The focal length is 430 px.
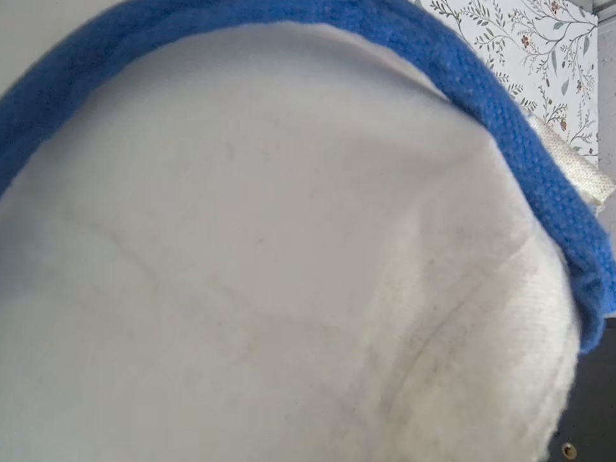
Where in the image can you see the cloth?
(189, 294)

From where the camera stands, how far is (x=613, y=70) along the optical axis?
631mm

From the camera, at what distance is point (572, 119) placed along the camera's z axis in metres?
0.546

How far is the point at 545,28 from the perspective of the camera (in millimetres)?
528

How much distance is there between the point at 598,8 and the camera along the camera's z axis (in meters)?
0.632

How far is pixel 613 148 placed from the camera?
25.43 inches

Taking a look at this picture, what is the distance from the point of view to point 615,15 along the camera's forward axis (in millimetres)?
626
